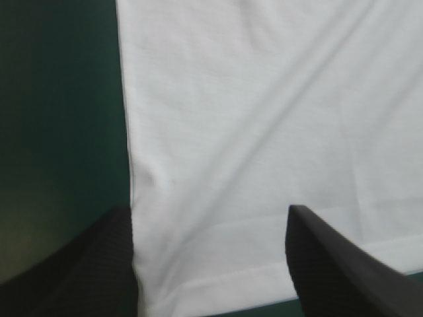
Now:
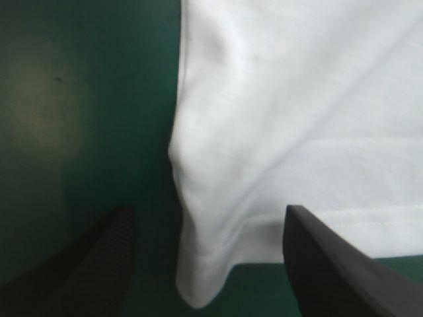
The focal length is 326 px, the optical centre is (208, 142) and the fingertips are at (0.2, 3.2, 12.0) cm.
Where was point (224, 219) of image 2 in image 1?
[160, 279]
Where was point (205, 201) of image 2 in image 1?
[148, 268]
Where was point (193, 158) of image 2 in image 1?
[140, 244]
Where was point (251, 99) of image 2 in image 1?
[172, 204]
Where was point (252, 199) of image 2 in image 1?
[177, 264]
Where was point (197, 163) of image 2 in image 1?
[142, 246]
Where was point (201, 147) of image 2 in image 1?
[144, 236]
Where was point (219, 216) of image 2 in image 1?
[156, 277]
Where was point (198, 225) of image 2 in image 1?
[145, 285]
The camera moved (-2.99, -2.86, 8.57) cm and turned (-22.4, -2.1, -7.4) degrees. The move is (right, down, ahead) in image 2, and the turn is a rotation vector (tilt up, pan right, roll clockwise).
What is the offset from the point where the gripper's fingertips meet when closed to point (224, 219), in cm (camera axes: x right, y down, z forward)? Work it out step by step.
Match in image 1: (160, 279)
Lens distortion: small
With the camera's turn undone = (160, 279) rotated by (22.4, 2.1, 7.4) degrees = (167, 138)
Parallax in y = 138 − 219 = -81 px
Pixels from centre = 138 − 142 = -4 px
Depth = (focal length × move down − pixels from centre × move ahead) ÷ parallax = (326 × (-2.86) − (-4) × 8.57) ÷ (-81) = (-932.36 − (-34.28)) ÷ (-81) = -898.08 ÷ (-81) = 11.1 cm
Right of the camera = (x − centre x) × depth ÷ focal length = (224 − 208) × 11.1 ÷ 326 = 0.5 cm
Down from the camera = (y − centre y) × depth ÷ focal length = (219 − 142) × 11.1 ÷ 326 = 2.6 cm
From the fingertips = (right, down, depth) − fingertips = (0.5, 2.6, 11.1) − (0.2, 3.2, 12.0) = (0.3, -0.6, -0.9) cm
Is that point where the fingertips would close? yes
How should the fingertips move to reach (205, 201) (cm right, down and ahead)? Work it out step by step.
Match in image 1: (148, 268)
Lens distortion: small
With the camera's turn undone = (148, 268) rotated by (22.4, 2.1, 7.4) degrees = (157, 127)
Parallax in y = 127 − 201 = -74 px
Pixels from centre = 127 − 142 = -15 px
Depth = (focal length × move down − pixels from centre × move ahead) ÷ parallax = (326 × (-2.86) − (-15) × 8.57) ÷ (-74) = (-932.36 − (-128.55)) ÷ (-74) = -803.81 ÷ (-74) = 10.9 cm
Right of the camera = (x − centre x) × depth ÷ focal length = (205 − 208) × 10.9 ÷ 326 = -0.1 cm
Down from the camera = (y − centre y) × depth ÷ focal length = (201 − 142) × 10.9 ÷ 326 = 2.0 cm
From the fingertips = (right, down, depth) − fingertips = (-0.1, 2.0, 10.9) − (0.2, 3.2, 12.0) = (-0.3, -1.2, -1.1) cm
Is that point where the fingertips would close? maybe
